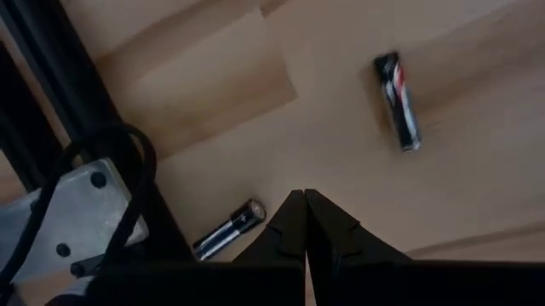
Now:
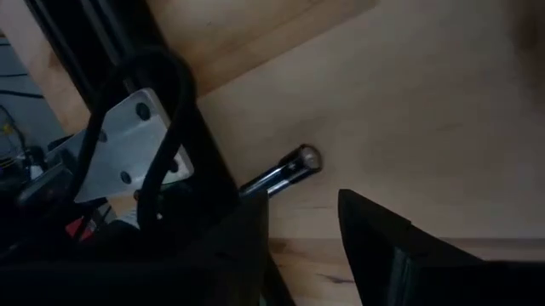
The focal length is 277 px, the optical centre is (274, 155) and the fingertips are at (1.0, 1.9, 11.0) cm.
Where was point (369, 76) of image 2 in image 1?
[295, 146]
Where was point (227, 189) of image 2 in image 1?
[178, 246]
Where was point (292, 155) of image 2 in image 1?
[242, 208]
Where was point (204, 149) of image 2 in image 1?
[157, 210]
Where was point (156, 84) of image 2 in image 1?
[113, 154]
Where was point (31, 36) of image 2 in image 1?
out of view
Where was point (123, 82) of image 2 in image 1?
[78, 154]
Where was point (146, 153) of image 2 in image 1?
[98, 220]
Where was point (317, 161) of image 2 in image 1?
[263, 212]
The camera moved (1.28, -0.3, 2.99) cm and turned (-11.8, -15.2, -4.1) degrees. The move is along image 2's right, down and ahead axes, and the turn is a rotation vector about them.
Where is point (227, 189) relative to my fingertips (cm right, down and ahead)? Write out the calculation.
Match in image 1: (178, 246)
Lens distortion: small
Without the rotation = (178, 246) rotated by (11.8, 15.2, 4.1) degrees = (254, 179)
Parallax in x = 254 - 227 = 27 px
Pixels from centre = 254 - 274 = -20 px
Depth = (focal length × move right - pixels from centre × move ahead) / parallax = (277 × 1.28 - (-20) × 2.99) / 27 = (354.56 - (-59.8)) / 27 = 414.36 / 27 = 15.3 cm
Right of the camera = (x - centre x) × depth / focal length = (227 - 274) × 15.3 / 277 = -2.6 cm
Down from the camera = (y - centre y) × depth / focal length = (189 - 155) × 15.3 / 277 = 1.9 cm
From the fingertips = (right, down, depth) - fingertips = (-2.6, 1.9, 15.3) - (1.0, 1.9, 11.0) = (-3.6, 0.0, 4.3) cm
Would the fingertips close on that exact spot? no
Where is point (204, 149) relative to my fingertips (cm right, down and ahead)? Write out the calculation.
Match in image 1: (157, 210)
Lens distortion: small
Without the rotation = (157, 210) rotated by (11.8, 15.2, 4.1) degrees = (237, 145)
Parallax in x = 237 - 204 = 33 px
Pixels from centre = 237 - 274 = -37 px
Depth = (focal length × move right - pixels from centre × move ahead) / parallax = (277 × 1.28 - (-37) × 2.99) / 33 = (354.56 - (-110.63)) / 33 = 465.19 / 33 = 14.1 cm
Right of the camera = (x - centre x) × depth / focal length = (204 - 274) × 14.1 / 277 = -3.6 cm
Down from the camera = (y - centre y) × depth / focal length = (149 - 155) × 14.1 / 277 = -0.3 cm
From the fingertips = (right, down, depth) - fingertips = (-3.6, -0.3, 14.1) - (1.0, 1.9, 11.0) = (-4.6, -2.2, 3.1) cm
Would the fingertips close on that exact spot? no
